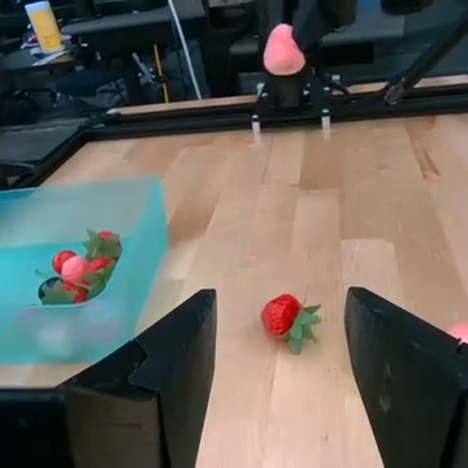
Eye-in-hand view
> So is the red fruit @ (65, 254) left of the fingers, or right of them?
Pretty sure it's left.
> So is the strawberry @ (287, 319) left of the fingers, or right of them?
Pretty sure it's right.
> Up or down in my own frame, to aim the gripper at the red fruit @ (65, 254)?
Move the gripper down.
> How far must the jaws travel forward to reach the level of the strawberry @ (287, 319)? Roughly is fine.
The strawberry @ (287, 319) is 7 in ahead.
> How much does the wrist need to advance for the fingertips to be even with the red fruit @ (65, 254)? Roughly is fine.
Approx. 11 in.
